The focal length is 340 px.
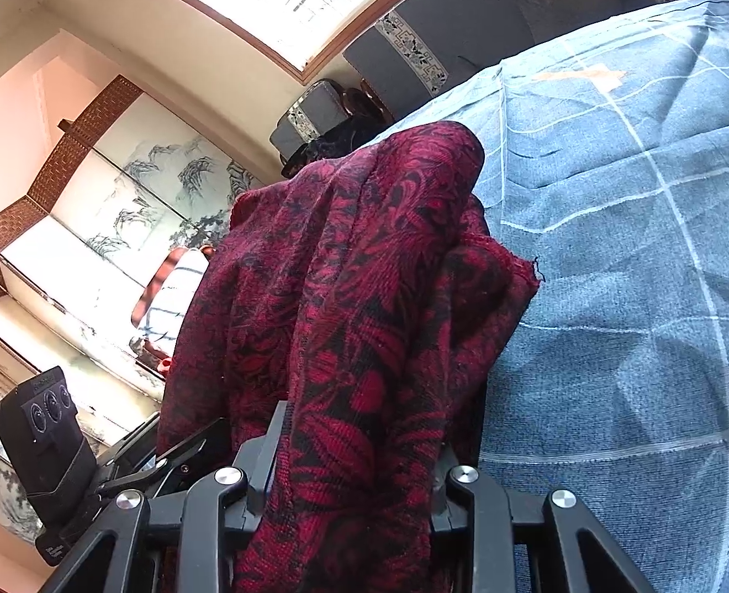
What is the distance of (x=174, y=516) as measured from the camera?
6.1 centimetres

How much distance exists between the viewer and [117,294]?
1.645 meters

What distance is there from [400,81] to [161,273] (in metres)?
1.476

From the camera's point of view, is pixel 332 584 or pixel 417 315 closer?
pixel 332 584

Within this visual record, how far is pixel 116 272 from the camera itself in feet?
5.548

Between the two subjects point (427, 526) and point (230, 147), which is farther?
point (230, 147)

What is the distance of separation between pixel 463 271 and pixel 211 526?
0.100 metres

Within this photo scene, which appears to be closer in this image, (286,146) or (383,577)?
(383,577)

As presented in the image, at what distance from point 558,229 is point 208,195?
7.092ft

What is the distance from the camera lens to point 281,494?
0.070 m

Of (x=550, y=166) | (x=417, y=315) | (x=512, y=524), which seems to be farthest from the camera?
(x=550, y=166)

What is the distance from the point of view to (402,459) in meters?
0.078

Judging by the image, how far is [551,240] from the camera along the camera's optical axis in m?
0.153

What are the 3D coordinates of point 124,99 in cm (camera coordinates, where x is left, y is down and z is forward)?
(151.9, -133.9, 152.3)

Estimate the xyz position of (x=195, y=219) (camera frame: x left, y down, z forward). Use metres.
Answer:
(1.042, -0.498, 1.904)

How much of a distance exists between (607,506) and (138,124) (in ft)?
8.055

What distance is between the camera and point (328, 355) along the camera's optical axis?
0.080 meters

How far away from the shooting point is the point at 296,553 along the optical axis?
60 mm

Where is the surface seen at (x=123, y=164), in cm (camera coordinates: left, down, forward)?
(147.4, -86.1, 161.3)

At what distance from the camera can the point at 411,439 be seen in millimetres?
80

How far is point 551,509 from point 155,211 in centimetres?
224.4

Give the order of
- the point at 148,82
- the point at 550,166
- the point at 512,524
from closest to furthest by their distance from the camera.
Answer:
1. the point at 512,524
2. the point at 550,166
3. the point at 148,82

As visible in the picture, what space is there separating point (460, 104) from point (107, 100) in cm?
231.6
